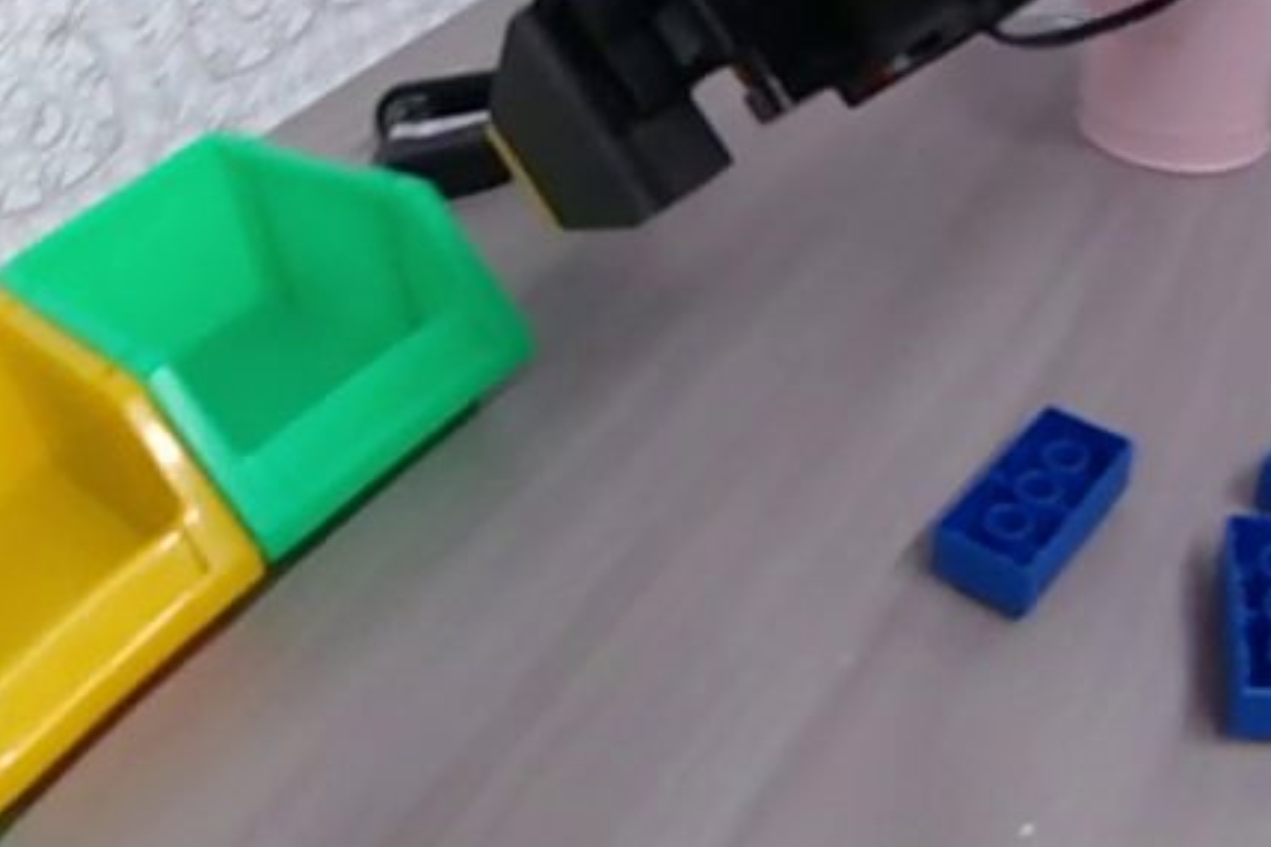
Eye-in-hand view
In reality, the blue lego at (1014, 531) is 3.6 centimetres wide.
The distance from the camera to the blue lego at (1014, 531) is 34.9 centimetres.
Judging by eye, the pink cup is 49.3 centimetres from the camera.
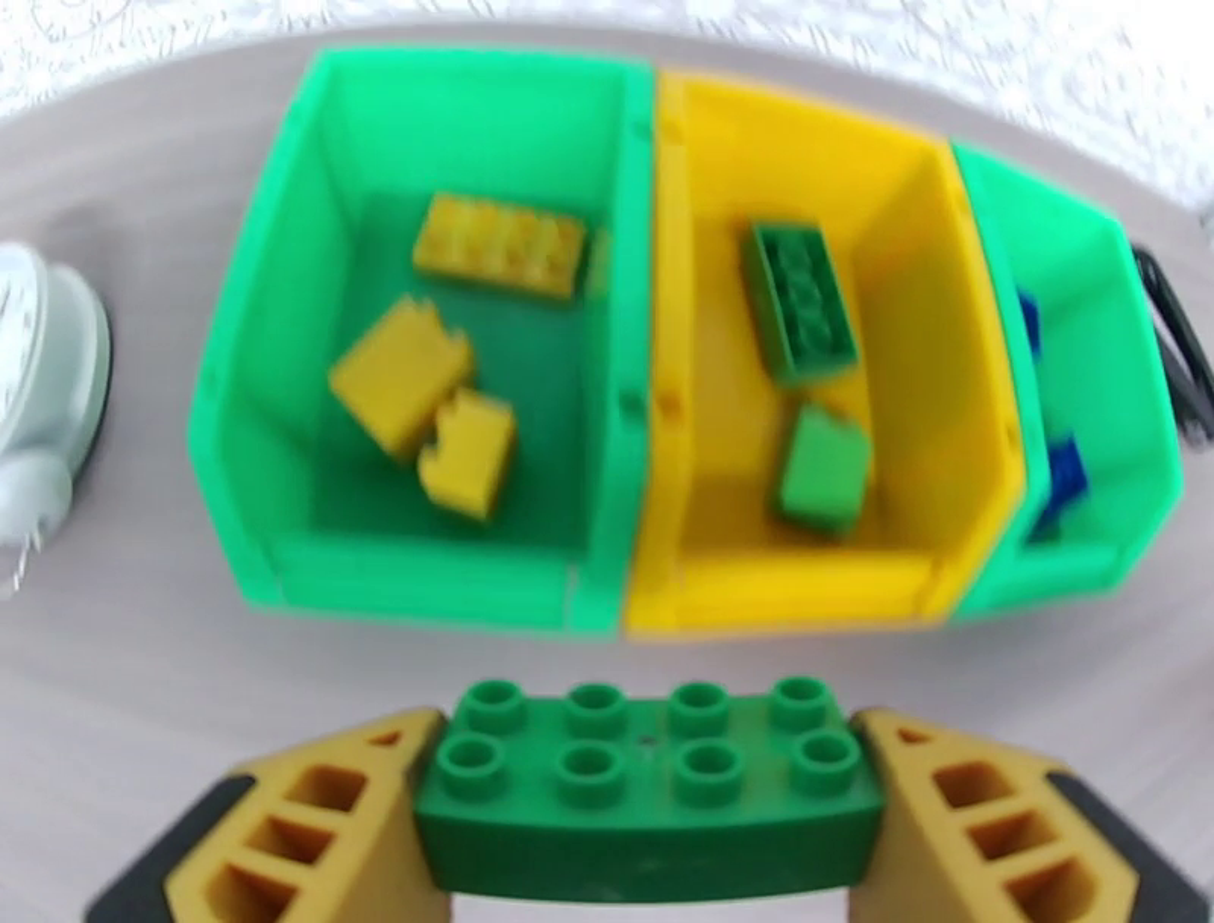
The distance from the camera to the green plastic bin at (293, 302) is 17.4 centimetres.
Judging by eye, the yellow brick at (462, 469) is 18.6 centimetres from the camera.
